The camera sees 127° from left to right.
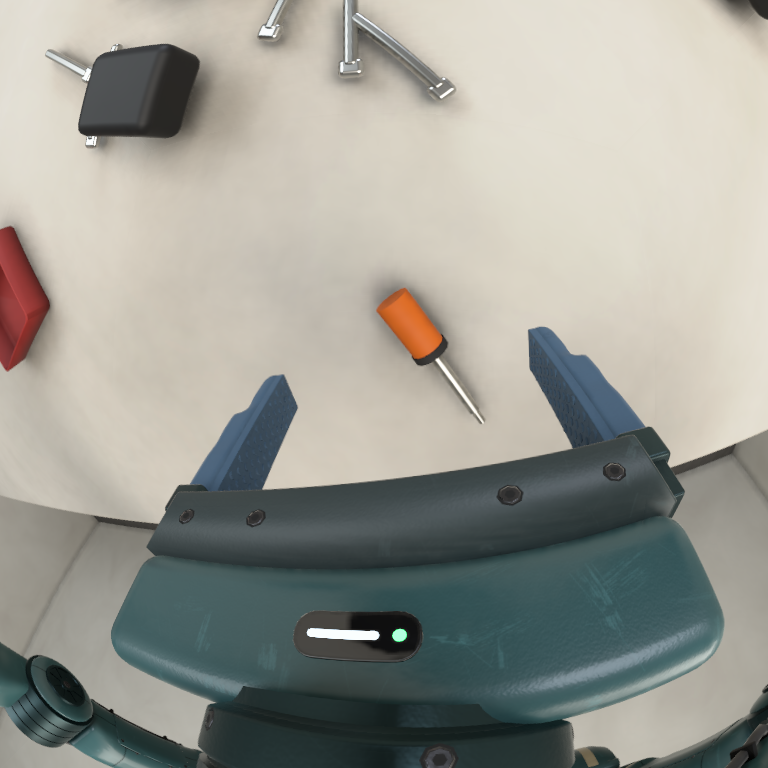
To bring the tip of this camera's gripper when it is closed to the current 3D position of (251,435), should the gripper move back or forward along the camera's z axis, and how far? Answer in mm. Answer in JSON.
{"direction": "back", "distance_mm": 31}

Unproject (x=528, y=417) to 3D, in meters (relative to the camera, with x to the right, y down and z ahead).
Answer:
(0.109, 0.025, 0.245)

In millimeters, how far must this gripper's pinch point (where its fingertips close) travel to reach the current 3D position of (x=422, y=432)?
116

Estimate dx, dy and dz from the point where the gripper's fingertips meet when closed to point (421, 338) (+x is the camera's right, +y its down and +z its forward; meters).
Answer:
(0.012, -0.020, 0.043)

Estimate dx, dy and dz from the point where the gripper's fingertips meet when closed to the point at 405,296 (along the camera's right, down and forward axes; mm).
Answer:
(2, -43, 35)

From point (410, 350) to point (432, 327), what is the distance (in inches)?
0.74

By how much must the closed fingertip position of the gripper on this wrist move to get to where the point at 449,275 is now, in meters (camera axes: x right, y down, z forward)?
(0.029, -0.059, 0.044)

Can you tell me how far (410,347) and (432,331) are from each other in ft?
0.05

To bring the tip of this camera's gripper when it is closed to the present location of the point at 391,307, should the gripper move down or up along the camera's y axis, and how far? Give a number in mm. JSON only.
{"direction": "up", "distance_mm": 36}

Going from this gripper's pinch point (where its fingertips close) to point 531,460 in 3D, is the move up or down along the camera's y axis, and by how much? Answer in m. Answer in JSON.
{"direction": "down", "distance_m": 0.021}

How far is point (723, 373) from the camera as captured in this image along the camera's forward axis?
20.8 centimetres

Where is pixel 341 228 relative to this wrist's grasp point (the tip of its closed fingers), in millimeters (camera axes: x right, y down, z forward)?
(-34, -84, 33)

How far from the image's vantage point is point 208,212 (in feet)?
0.59

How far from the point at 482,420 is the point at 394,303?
4.11 inches

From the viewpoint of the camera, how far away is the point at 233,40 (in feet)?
0.39

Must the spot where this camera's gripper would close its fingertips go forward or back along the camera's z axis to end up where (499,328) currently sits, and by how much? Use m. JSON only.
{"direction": "forward", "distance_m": 0.059}

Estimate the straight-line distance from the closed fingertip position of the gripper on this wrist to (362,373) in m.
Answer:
0.09

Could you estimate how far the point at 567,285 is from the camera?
19.1 cm

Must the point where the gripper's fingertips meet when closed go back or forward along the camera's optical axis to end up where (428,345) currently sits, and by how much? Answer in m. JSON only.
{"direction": "forward", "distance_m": 0.045}

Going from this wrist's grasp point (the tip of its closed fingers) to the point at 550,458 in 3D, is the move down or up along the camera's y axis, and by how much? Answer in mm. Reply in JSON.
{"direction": "down", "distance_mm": 20}
